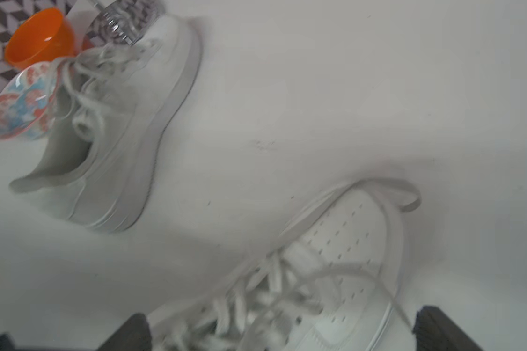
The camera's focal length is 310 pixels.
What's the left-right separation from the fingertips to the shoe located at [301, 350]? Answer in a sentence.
The left/right gap between the gripper fingers and the shoe located at [301, 350] measures 2 centimetres to the right.
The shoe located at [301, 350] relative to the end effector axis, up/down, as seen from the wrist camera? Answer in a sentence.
To line the gripper up with the shoe located at [301, 350] in its own frame, it must move 12 centimetres down.
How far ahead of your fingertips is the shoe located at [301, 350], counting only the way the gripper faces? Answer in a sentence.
Moving straight along its axis, the tool tip reaches the level of the shoe located at [301, 350] after 7 centimetres.
